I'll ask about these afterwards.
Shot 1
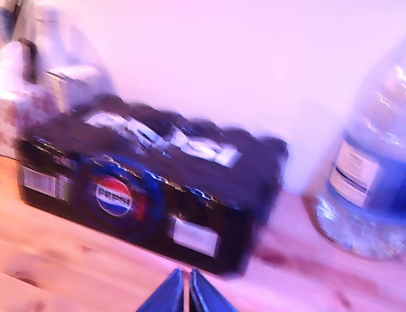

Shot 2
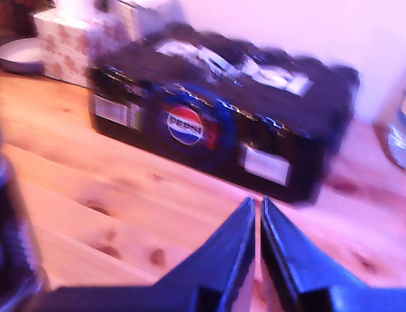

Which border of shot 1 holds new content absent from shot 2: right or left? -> right
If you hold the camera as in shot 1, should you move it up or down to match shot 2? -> down
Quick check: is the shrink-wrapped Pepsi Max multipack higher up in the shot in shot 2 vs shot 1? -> yes
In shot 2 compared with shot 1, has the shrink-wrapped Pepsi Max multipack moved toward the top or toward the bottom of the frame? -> toward the top
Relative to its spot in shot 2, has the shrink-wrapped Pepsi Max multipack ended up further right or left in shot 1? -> left
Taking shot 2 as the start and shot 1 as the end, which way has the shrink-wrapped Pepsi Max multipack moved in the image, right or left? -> left
